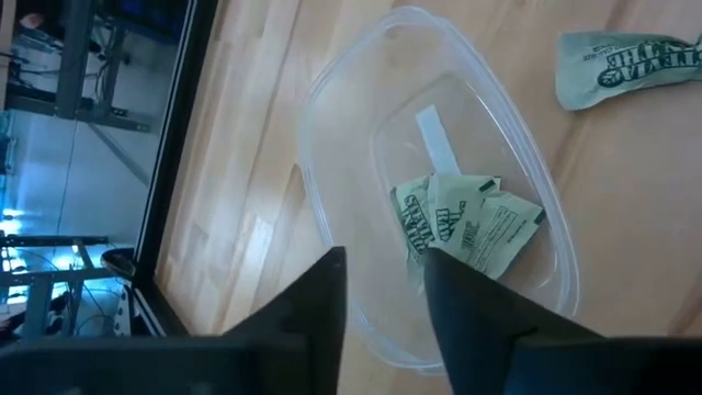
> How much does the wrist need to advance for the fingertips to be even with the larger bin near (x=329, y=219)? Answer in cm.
11.7 centimeters
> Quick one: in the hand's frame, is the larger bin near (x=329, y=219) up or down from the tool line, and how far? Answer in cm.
3.6 centimeters down
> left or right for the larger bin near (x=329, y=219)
left
